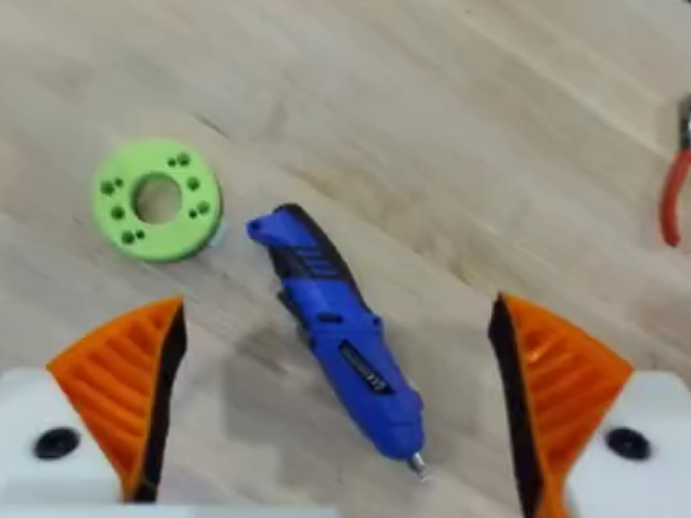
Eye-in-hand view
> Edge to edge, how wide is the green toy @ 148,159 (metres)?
0.089 metres
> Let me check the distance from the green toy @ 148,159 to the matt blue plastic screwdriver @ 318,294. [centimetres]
15.7 centimetres
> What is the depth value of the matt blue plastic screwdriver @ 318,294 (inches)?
16.5 inches
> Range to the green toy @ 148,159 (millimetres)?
433 millimetres
